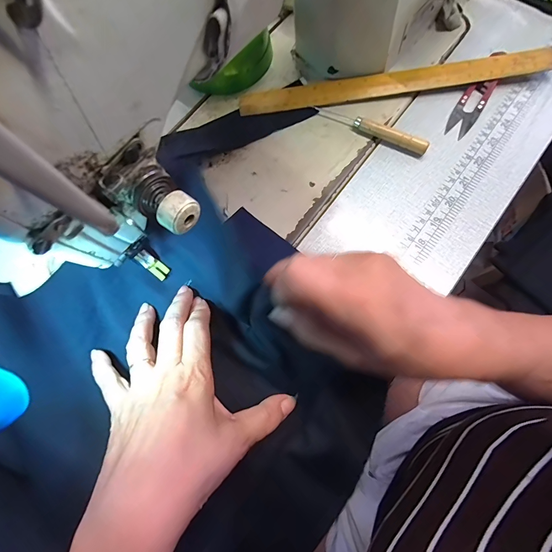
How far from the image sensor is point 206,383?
0.693 feet

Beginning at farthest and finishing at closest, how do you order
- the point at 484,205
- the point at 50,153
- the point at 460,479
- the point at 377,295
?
1. the point at 484,205
2. the point at 460,479
3. the point at 377,295
4. the point at 50,153

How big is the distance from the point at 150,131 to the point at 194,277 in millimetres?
149

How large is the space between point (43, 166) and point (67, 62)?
3.9 cm

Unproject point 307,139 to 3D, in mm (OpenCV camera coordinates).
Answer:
(31, -134, 302)

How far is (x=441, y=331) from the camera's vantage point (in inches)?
6.74

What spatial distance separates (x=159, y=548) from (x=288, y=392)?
11.8 centimetres

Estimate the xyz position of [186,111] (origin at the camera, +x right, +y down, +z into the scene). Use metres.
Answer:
(-0.094, -0.174, 0.326)

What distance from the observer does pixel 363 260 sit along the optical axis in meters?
0.174

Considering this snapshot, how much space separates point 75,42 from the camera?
100 mm

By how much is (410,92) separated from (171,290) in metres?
0.299

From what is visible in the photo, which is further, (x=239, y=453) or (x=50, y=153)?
(x=239, y=453)

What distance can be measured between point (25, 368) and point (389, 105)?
0.390 meters

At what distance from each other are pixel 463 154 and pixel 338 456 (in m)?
0.281

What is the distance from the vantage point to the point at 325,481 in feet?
0.735

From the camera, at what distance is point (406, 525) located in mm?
231

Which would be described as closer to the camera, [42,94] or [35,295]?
[42,94]

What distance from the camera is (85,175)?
0.429 ft

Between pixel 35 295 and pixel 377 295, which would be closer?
pixel 377 295

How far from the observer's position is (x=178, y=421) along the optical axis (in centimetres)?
18.8

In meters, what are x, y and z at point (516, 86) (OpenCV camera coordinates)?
(0.236, -0.186, 0.299)

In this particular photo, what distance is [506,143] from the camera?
285mm

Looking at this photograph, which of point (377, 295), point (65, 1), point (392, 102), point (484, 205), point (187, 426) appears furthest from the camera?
point (392, 102)
